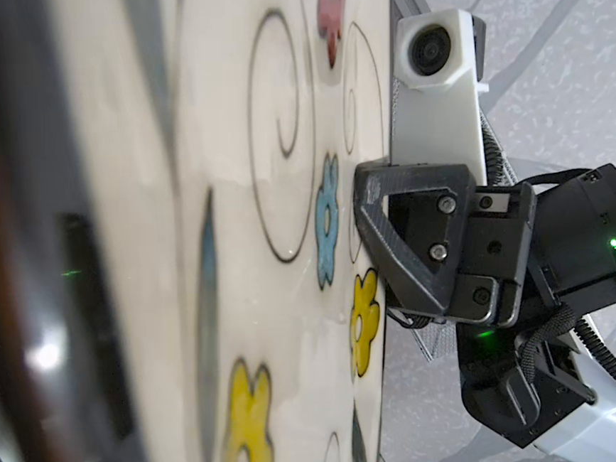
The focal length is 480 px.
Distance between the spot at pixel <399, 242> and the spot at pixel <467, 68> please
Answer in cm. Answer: 9.7 cm
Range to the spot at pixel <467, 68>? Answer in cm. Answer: 25.4 cm
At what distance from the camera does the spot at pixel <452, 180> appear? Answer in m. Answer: 0.230 m
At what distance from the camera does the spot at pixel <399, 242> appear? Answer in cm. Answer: 20.8 cm
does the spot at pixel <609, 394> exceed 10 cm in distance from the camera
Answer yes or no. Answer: Yes
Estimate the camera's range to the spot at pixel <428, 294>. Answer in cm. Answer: 22.1 cm
